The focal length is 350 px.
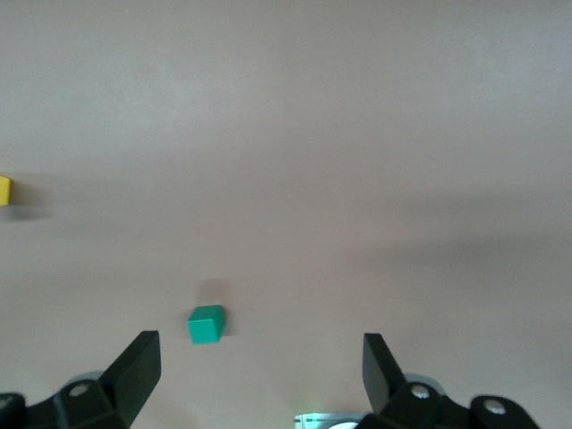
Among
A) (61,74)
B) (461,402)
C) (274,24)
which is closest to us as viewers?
(274,24)

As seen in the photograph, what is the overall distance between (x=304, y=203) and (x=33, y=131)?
47.5cm

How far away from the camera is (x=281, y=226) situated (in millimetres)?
601

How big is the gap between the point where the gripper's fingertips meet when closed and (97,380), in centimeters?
7.3

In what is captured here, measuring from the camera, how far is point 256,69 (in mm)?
537

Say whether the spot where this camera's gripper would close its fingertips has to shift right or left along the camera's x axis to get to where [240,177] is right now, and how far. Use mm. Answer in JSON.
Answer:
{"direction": "left", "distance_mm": 69}

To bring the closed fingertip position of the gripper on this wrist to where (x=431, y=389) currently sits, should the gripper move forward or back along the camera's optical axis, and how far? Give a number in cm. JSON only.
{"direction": "back", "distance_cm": 5.9}

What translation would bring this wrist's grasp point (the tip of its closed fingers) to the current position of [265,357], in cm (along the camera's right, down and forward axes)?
(-3.3, 21.7, 50.9)

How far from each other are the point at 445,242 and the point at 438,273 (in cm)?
5.9

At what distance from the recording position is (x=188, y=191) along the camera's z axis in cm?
59.4

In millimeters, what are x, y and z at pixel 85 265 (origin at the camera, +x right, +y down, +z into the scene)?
(-379, 93, 641)

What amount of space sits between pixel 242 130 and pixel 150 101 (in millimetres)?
156

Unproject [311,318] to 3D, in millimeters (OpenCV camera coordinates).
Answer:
(43, 192, 645)

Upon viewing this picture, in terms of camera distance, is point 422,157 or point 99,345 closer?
point 422,157

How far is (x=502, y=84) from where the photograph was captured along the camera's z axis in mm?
525

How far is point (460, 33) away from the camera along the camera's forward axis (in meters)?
0.510

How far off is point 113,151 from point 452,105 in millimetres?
559

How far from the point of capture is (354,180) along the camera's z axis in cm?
57.4

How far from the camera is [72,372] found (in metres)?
0.704

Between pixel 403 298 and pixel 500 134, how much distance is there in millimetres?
316

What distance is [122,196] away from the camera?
60.2cm

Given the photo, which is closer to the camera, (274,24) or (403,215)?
(274,24)

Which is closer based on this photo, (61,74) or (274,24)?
(274,24)

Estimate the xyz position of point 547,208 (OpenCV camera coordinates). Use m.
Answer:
(0.431, -0.012, 0.570)

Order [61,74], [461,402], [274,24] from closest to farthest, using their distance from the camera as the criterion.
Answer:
[274,24], [61,74], [461,402]

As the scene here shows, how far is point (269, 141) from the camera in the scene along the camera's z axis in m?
0.565

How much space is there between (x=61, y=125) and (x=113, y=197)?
144 millimetres
